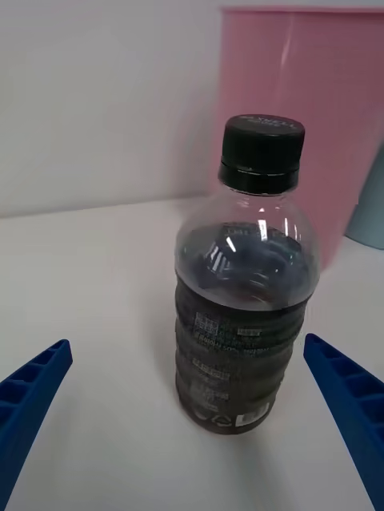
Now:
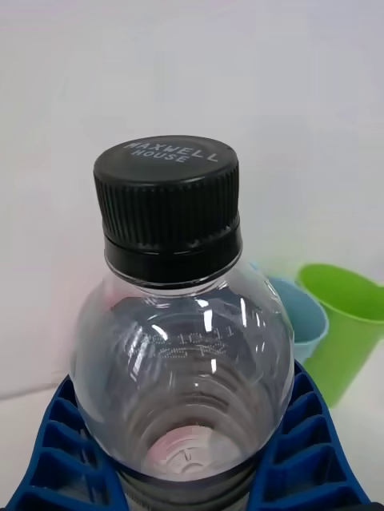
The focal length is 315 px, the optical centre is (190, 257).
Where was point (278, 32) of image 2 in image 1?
out of view
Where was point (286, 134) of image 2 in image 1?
out of view
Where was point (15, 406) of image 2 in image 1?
[132, 209]
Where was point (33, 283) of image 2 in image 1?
[148, 25]
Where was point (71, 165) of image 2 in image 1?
out of view
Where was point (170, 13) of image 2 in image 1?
out of view
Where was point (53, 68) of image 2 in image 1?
out of view
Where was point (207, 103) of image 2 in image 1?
out of view
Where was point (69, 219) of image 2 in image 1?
out of view
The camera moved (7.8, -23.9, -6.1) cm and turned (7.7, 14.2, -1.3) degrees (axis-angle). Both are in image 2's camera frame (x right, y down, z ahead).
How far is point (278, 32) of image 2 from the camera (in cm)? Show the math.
Same point in image 1: out of view, so can't triangulate
Estimated depth: about 40.6 cm
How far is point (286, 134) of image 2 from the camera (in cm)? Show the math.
Same point in image 1: out of view, so can't triangulate
Estimated depth: about 47.5 cm
